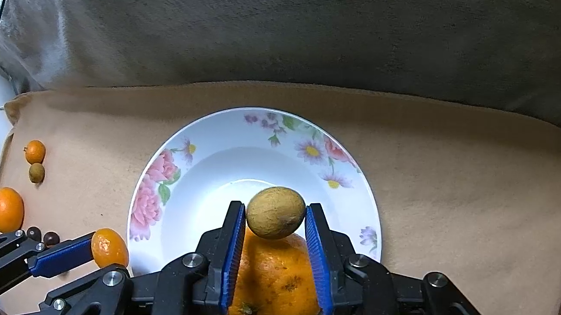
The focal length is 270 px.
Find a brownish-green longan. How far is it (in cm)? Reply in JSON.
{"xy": [276, 219], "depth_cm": 11.2}
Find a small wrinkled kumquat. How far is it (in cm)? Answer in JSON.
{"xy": [109, 247], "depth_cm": 14.8}
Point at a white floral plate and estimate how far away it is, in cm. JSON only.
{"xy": [201, 147], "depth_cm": 19.0}
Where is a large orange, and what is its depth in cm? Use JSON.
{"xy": [270, 297], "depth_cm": 11.2}
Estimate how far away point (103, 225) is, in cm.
21.6
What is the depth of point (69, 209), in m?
0.236
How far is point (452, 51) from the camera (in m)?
0.118
